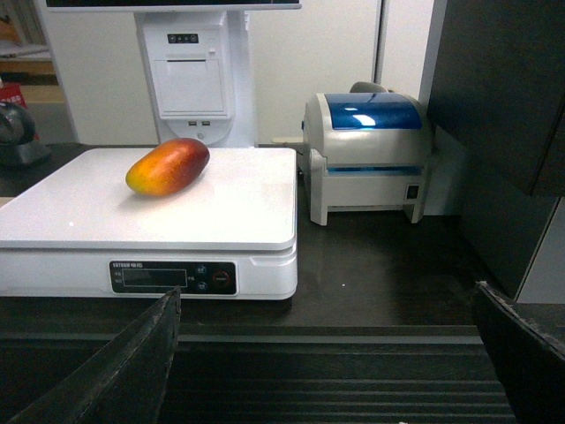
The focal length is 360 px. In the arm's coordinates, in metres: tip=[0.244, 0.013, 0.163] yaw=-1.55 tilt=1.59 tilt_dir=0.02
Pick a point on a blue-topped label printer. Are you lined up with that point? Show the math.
Blue-topped label printer: pixel (371, 155)
Where the gripper would land if lowered vertically: below the picture
Gap right in the picture ~ 0.100 m
Gap up in the picture ~ 0.400 m
Picture right, in the arm's axes = (cos(yaw), sin(yaw)) = (cos(-1.55), sin(-1.55)) = (0.021, -1.000)
Picture up, in the arm's axes = (-sin(yaw), cos(yaw)) = (1.000, 0.021)
Move = gap right * picture right + gap up * picture up = 0.100 * (0.021, -1.000) + 0.400 * (1.000, 0.021) = (0.402, -0.092) m
Goal = tip + move = (0.244, 0.013) + (0.402, -0.092) = (0.646, -0.079) m
Length of the move = sqrt(0.402**2 + (-0.092)**2) = 0.412 m
Lined up (within 0.02 m)? 0.412 >= 0.02, so no
